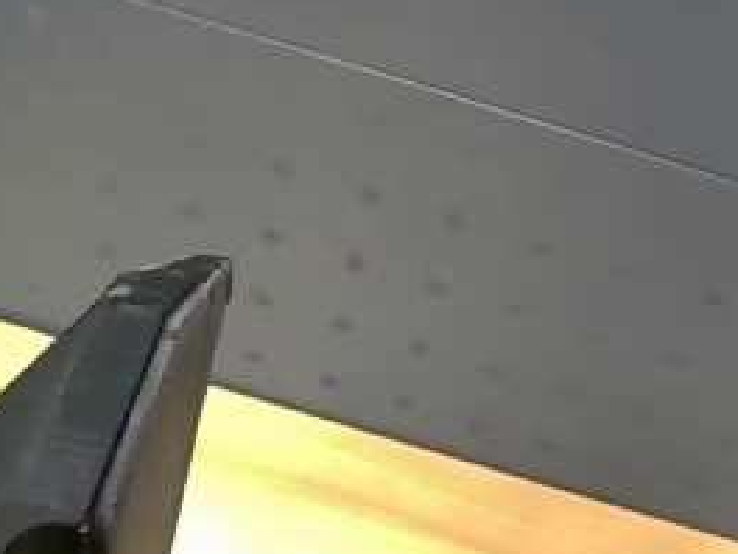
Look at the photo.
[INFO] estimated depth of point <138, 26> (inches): 11.0
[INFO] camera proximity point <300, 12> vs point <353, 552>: point <300, 12>
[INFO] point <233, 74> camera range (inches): 11.1
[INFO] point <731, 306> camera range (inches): 11.2
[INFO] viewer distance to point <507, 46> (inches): 10.1
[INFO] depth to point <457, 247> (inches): 11.6
